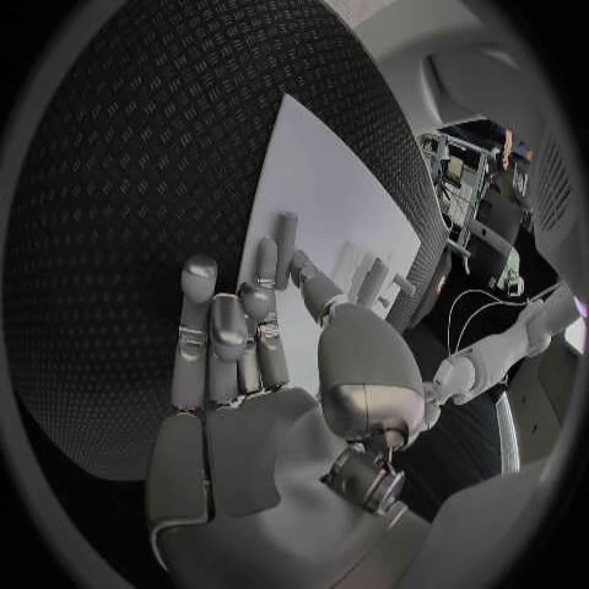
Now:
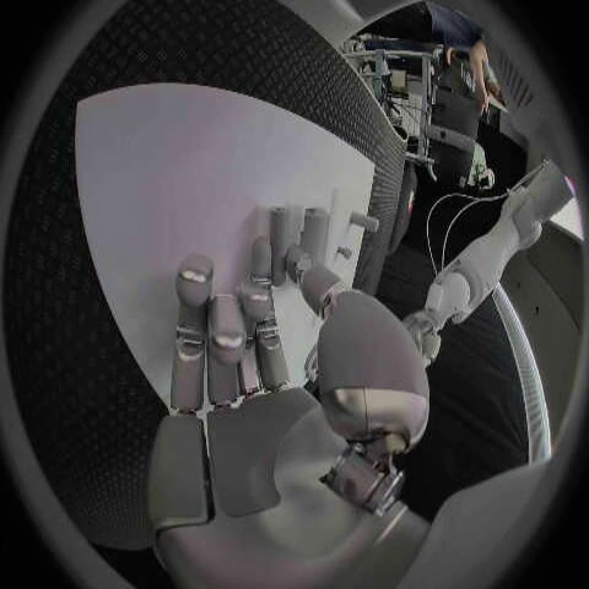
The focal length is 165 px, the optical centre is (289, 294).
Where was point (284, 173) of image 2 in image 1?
[369, 226]
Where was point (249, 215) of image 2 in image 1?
[344, 243]
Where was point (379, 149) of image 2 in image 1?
[425, 226]
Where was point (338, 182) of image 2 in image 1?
[394, 246]
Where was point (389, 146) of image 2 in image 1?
[434, 227]
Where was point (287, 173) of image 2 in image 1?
[370, 227]
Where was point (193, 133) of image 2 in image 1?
[336, 173]
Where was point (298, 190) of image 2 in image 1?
[372, 241]
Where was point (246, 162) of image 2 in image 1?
[353, 208]
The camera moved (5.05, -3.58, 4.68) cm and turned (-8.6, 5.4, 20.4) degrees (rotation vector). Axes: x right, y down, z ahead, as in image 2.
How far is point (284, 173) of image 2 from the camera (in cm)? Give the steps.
Match in image 1: (369, 226)
Lens distortion: too large to triangulate
Estimated depth: about 12.5 cm
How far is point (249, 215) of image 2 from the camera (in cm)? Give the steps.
Match in image 1: (344, 243)
Lens distortion: too large to triangulate
Estimated depth: about 11.8 cm
